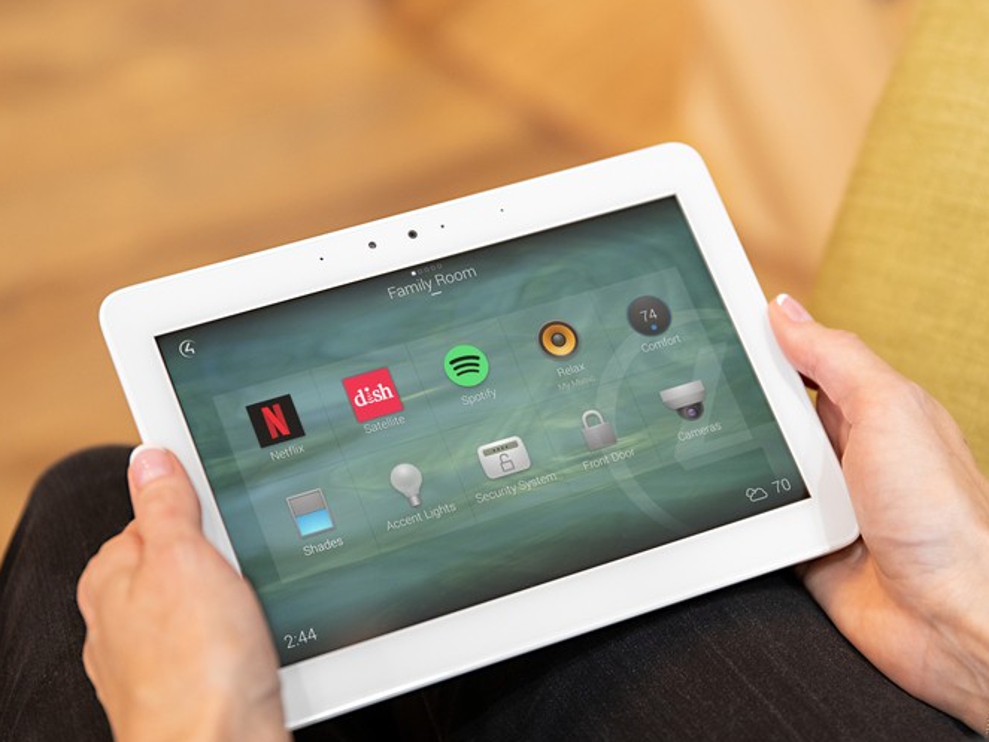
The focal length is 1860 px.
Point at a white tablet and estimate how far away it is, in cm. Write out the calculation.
Pixel: (484, 426)
Endpoints: (143, 438), (800, 396)
Size in pixels = sqrt((800 - 143)**2 + (438 - 396)**2) = 658 px
Real size ~ 23.5 cm
Distance from the camera = focal length * real size / size in pixels = 1860 * 23.5 / 658 = 66.4 cm
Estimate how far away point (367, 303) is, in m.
0.670
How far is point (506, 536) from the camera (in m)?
0.653
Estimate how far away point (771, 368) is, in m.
0.691
